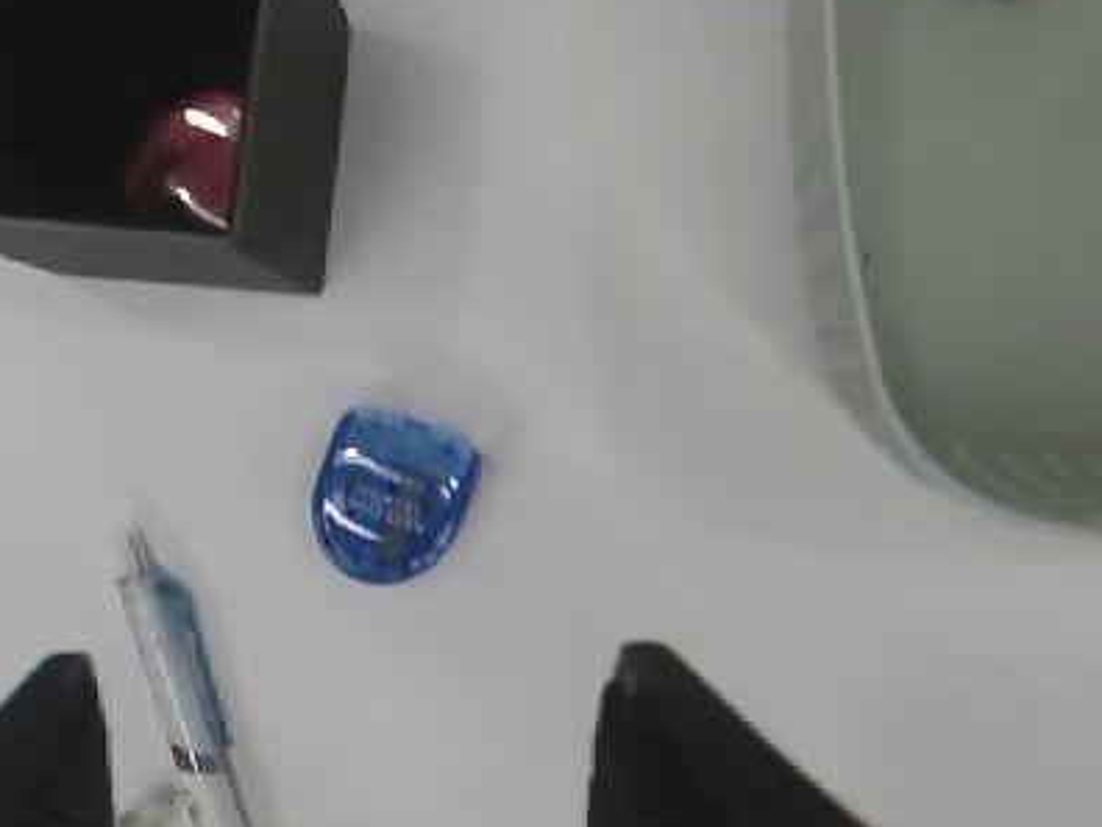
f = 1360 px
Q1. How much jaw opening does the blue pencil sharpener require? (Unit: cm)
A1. About 3.7 cm.

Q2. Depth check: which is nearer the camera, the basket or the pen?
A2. The basket.

